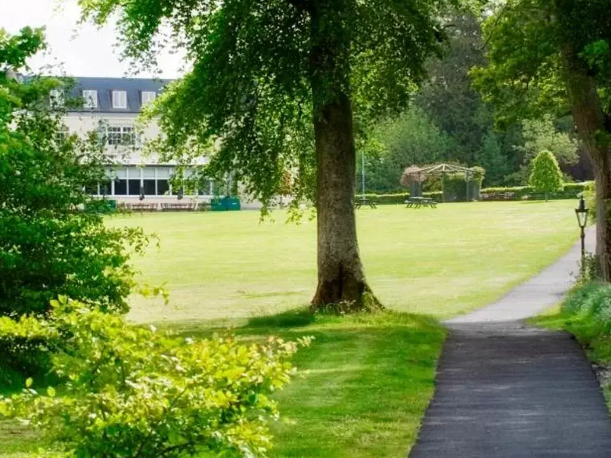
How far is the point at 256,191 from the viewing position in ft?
114

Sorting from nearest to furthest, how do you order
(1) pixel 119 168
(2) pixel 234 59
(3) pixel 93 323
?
(3) pixel 93 323 → (1) pixel 119 168 → (2) pixel 234 59

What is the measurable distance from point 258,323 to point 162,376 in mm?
23412

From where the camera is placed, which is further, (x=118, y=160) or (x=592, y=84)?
(x=592, y=84)

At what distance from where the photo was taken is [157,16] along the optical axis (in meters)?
30.6

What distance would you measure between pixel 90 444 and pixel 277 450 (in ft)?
24.0

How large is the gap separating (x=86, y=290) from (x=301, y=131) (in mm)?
12608

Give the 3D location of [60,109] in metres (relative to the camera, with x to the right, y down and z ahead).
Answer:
(-4.35, -2.12, 26.05)

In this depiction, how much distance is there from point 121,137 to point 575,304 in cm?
1185

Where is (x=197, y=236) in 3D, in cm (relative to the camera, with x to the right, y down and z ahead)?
(-557, 38, 7628)

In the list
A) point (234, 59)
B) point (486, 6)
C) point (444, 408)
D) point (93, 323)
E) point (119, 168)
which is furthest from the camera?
point (486, 6)

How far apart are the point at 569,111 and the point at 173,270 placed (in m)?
19.9

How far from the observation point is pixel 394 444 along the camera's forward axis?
665 inches

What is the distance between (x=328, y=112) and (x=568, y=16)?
8.02 metres

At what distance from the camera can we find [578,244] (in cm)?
6448

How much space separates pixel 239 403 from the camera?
369 inches

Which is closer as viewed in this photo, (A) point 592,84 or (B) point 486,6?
(A) point 592,84

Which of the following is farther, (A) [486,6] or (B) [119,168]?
(A) [486,6]

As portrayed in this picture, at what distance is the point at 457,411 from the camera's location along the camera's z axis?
19.8 meters

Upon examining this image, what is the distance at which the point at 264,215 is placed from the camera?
36535mm

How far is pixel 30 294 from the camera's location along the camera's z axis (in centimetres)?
2261

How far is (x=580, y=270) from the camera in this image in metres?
49.1

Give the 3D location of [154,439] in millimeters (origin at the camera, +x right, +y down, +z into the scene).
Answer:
(-941, 1309, 9214)
